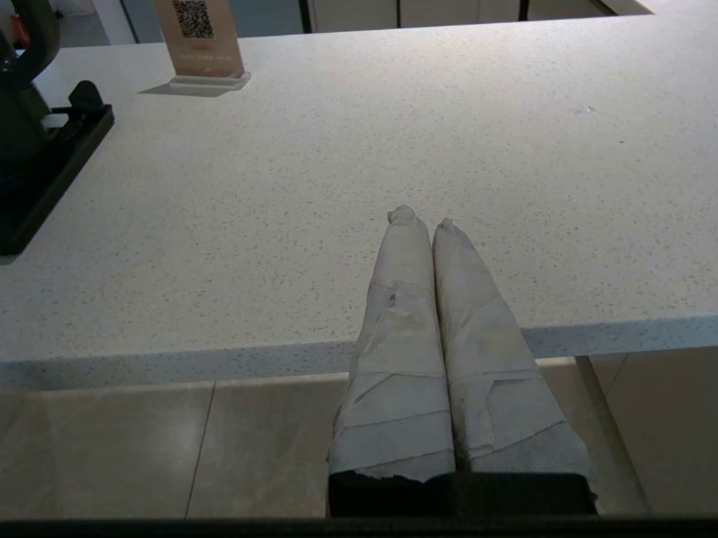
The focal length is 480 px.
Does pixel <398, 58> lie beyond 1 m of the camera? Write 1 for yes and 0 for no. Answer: 0
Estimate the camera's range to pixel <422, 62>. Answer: 0.635 m
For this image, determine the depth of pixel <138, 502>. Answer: 1.181 m
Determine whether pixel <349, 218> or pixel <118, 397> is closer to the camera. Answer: Pixel <349, 218>
